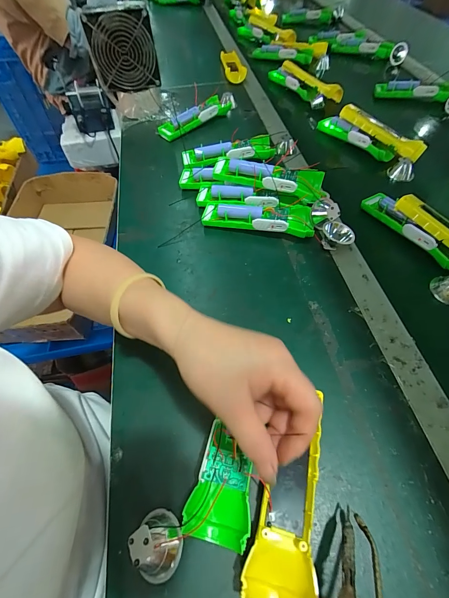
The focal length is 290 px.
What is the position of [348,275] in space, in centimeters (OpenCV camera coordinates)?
(16.4, -3.1, 38.3)

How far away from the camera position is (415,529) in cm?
23.9

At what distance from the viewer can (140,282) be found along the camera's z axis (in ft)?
0.848

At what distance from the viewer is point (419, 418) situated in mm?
285

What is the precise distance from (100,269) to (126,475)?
0.629ft

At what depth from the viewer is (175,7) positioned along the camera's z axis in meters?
1.094

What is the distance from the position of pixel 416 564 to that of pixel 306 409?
0.575 feet

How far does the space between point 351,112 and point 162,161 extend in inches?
14.08

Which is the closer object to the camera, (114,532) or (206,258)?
(114,532)

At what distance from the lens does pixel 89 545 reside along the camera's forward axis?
0.258 metres

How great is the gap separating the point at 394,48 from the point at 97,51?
2.445ft

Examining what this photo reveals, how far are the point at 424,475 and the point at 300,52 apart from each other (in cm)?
97.6

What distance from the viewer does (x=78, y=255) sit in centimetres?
28.3

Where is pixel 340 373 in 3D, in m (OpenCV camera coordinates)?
(0.125, 0.080, 0.312)

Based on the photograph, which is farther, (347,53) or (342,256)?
(347,53)

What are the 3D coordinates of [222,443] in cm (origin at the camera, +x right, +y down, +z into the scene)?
(-0.2, 12.7, 25.4)

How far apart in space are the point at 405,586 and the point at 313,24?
4.678 ft

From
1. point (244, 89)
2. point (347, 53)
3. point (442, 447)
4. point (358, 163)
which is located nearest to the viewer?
point (442, 447)

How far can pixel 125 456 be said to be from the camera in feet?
0.902

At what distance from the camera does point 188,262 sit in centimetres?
40.5

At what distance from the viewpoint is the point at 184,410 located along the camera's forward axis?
0.297 meters

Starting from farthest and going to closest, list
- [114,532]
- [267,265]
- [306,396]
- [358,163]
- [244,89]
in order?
[244,89], [358,163], [267,265], [114,532], [306,396]

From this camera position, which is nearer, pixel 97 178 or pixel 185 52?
pixel 97 178
